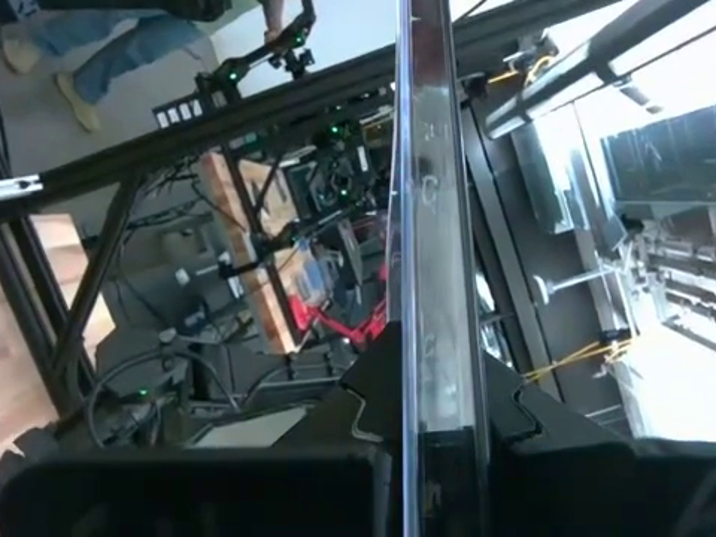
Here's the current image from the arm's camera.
[request] Tell me the distance between the camera and the spot at pixel (x=615, y=397). Report lengths in feet.
[reply] Looks like 15.7 ft.
[request] Can you tell how far the spot at pixel (x=564, y=203) is from the camera, in feet?
[reply] Somewhere near 13.8 ft.
[request] The spot at pixel (x=18, y=228) and the spot at pixel (x=518, y=154): which one is nearer to the camera?
[reply] Looks like the spot at pixel (x=18, y=228).
[request] If I'm looking through this camera, how far away is the spot at pixel (x=715, y=248), in feet?
[reply] About 8.4 ft from the camera.
[request] How much is the distance from the spot at pixel (x=518, y=154) to the spot at pixel (x=715, y=248), in feet?
[reply] Roughly 8.3 ft.
